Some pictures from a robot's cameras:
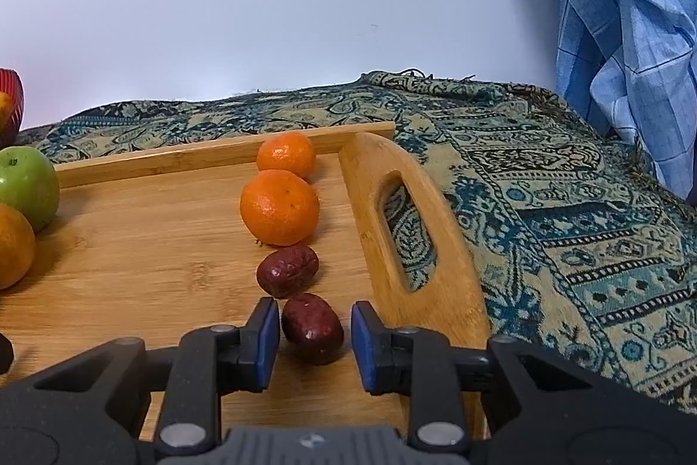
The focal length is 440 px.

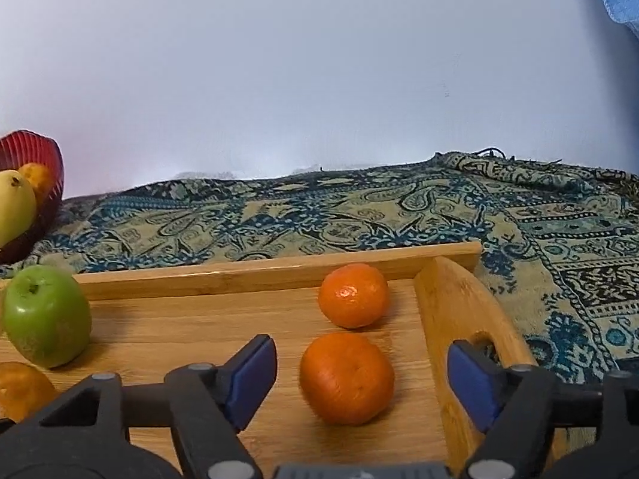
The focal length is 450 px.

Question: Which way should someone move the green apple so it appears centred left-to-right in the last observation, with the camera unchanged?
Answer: right

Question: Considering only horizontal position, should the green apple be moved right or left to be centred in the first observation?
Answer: right

